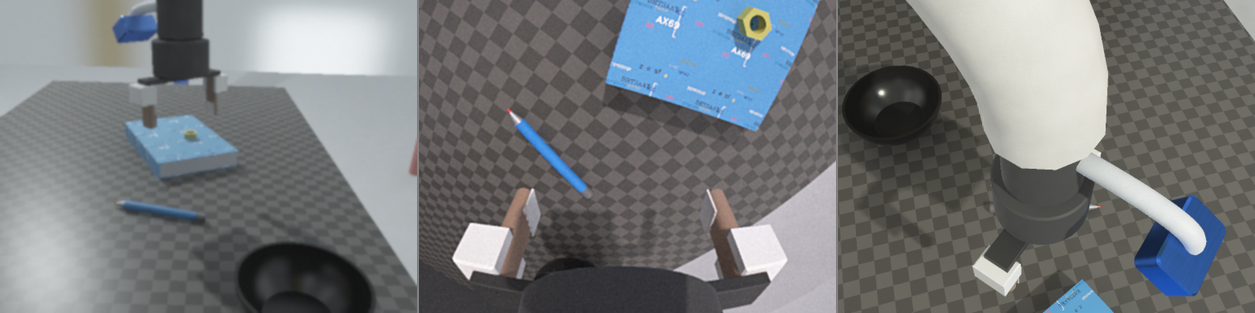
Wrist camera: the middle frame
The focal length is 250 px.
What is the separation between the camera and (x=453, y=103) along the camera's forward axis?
19.0 cm

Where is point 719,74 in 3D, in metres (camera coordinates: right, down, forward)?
(0.063, -0.055, 0.157)

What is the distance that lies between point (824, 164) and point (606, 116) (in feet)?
0.864

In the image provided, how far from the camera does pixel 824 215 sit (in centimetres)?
159.0

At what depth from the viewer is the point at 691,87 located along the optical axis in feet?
0.533

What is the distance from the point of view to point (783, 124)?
0.680 ft

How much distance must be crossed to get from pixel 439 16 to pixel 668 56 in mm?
188

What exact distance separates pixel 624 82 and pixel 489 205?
0.751 ft

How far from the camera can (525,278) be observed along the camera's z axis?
0.388 meters

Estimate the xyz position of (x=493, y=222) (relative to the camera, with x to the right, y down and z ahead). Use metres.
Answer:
(-0.175, 0.088, 0.290)

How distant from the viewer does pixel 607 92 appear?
7.46 inches

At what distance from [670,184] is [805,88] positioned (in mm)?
164

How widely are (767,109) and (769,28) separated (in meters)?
0.066

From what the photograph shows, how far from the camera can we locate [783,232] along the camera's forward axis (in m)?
1.667

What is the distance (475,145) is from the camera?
0.218m

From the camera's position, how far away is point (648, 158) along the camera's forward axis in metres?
0.228

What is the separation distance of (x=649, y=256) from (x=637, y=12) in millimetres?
301

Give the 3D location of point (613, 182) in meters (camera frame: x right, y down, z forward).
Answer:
(-0.014, 0.026, 0.246)
